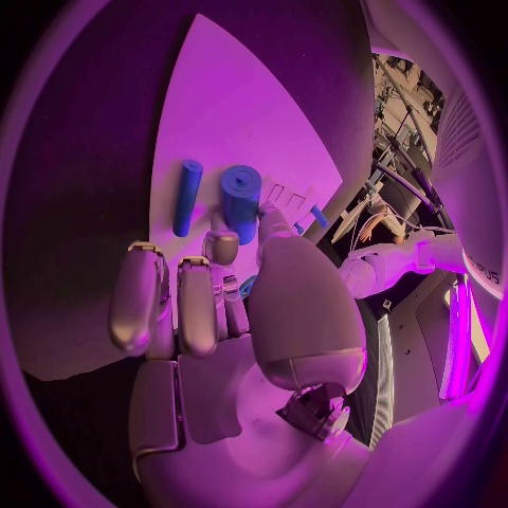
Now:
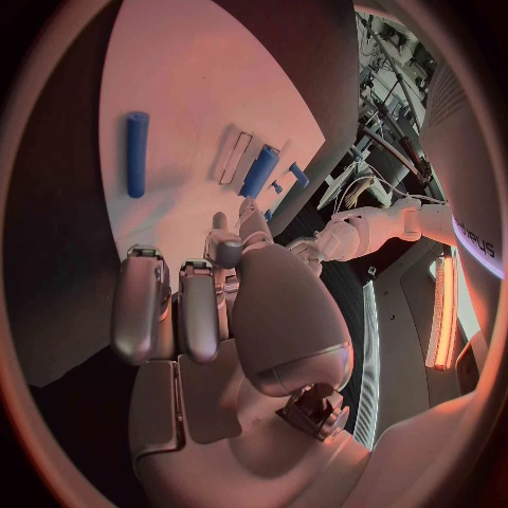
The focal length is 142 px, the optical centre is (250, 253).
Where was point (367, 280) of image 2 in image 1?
[382, 314]
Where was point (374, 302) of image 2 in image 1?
[388, 336]
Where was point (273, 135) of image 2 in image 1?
[299, 184]
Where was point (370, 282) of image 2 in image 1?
[385, 315]
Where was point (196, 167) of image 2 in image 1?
hidden
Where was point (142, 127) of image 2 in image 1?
[196, 177]
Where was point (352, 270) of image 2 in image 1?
[368, 306]
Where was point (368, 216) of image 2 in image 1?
[384, 253]
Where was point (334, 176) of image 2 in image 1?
[349, 210]
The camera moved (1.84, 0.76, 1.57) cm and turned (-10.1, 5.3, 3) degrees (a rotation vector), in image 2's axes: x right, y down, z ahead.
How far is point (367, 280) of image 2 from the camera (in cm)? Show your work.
In image 1: (382, 314)
Lens distortion: too large to triangulate
Depth by eye ≈ 224.4 cm
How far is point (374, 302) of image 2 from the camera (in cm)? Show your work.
In image 1: (388, 336)
Lens distortion: too large to triangulate
Depth by eye ≈ 182.0 cm
